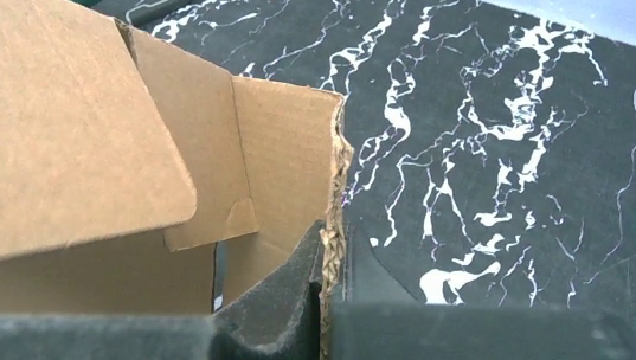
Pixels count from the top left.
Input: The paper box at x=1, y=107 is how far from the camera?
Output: 10.5 centimetres
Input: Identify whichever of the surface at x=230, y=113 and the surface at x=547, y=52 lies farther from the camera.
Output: the surface at x=547, y=52
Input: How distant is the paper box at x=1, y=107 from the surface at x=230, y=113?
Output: 7.7 centimetres
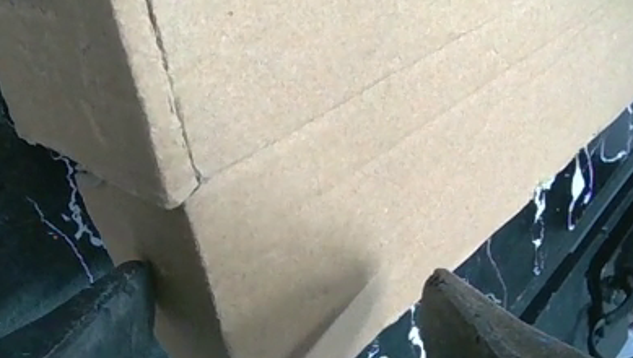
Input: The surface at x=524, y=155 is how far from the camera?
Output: 20.0 centimetres
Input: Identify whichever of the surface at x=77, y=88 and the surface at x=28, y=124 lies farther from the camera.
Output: the surface at x=28, y=124
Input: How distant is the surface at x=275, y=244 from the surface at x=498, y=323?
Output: 4.4 centimetres
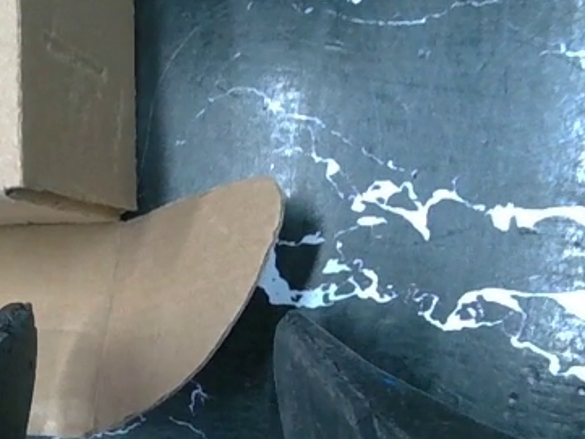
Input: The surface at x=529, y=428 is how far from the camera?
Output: 16.8 centimetres
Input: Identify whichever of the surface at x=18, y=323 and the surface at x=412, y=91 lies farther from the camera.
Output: the surface at x=412, y=91
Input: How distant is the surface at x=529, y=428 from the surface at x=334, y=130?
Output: 8.2 centimetres
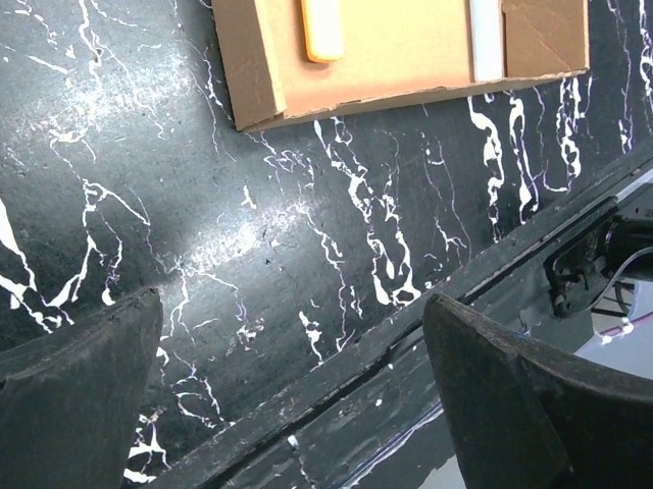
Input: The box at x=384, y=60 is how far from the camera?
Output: 31.8 centimetres
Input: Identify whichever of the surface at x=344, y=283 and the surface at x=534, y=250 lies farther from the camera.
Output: the surface at x=534, y=250
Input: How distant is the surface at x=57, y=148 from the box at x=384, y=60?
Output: 22.1 centimetres
